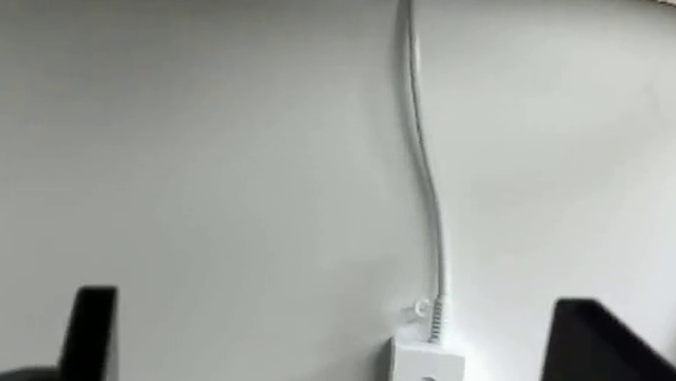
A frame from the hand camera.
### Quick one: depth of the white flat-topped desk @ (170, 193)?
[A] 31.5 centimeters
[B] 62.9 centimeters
B

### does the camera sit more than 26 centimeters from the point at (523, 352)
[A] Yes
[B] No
A

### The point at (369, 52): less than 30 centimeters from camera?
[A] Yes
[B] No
B

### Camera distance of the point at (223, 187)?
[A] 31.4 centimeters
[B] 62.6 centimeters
B

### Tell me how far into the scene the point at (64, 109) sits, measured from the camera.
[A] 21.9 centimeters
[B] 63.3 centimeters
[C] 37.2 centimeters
B

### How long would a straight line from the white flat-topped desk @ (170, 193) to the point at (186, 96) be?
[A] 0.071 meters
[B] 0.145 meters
A

